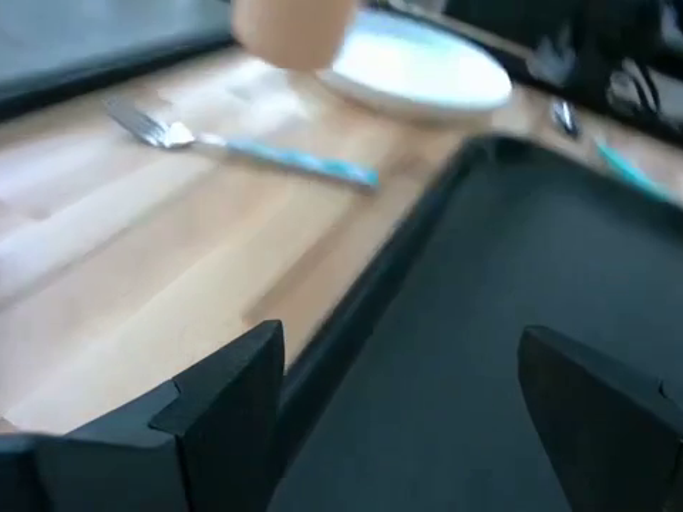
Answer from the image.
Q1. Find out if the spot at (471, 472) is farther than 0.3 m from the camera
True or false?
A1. False.

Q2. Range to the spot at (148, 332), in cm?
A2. 24.1 cm.

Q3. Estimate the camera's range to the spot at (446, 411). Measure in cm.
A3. 23.5 cm.

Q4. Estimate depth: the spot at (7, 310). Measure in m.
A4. 0.236 m.

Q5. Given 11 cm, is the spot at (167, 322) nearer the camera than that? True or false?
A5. False.

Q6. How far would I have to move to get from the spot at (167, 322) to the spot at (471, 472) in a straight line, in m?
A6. 0.171 m.

